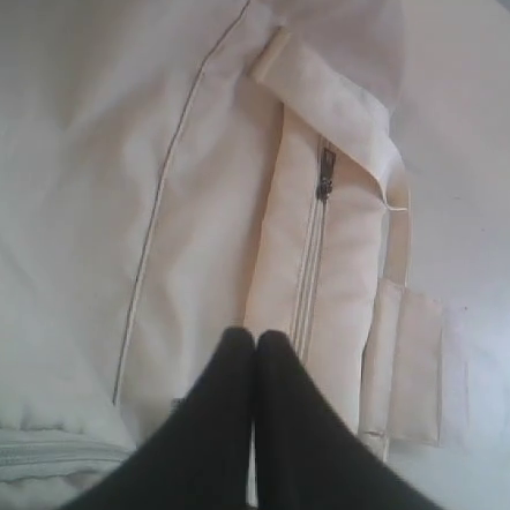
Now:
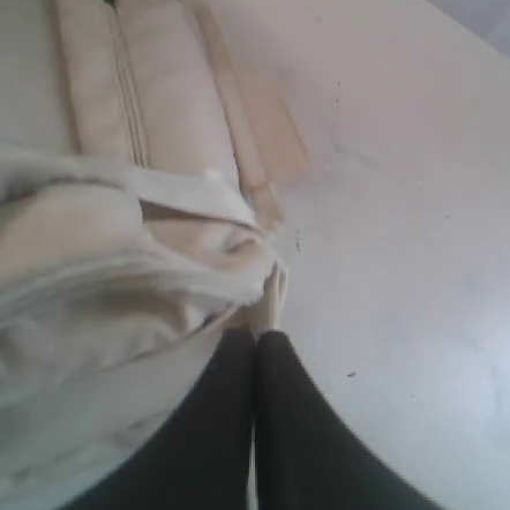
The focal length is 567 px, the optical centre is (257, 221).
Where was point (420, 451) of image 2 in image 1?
[424, 456]
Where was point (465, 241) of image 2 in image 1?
[495, 253]
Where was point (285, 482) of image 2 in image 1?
on the gripper
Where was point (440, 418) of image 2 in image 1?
[447, 426]
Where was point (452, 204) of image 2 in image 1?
[488, 214]
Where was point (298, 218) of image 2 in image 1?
hidden
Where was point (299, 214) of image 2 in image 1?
hidden
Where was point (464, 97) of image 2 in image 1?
out of view
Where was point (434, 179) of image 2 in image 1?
[473, 186]
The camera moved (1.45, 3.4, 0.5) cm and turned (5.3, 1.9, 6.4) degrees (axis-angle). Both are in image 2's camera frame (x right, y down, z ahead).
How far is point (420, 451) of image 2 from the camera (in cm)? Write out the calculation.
Same point in image 1: (424, 456)
Lens distortion: small
Without the rotation = (424, 456) rotated by (-5.3, -1.9, -6.4) degrees = (439, 497)
Disparity in y = 497 - 451 = 46 px
Pixels from centre = 497 - 221 = 276 px
Depth = (focal length * move down - pixels from centre * move ahead) / disparity = (567 * 3.4 - 276 * 0.5) / 46 = (1927.8 - 138) / 46 = 1789.8 / 46 = 38.9 cm
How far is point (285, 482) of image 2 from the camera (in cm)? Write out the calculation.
Same point in image 1: it moves with the camera, so can't triangulate
Depth: about 6.8 cm
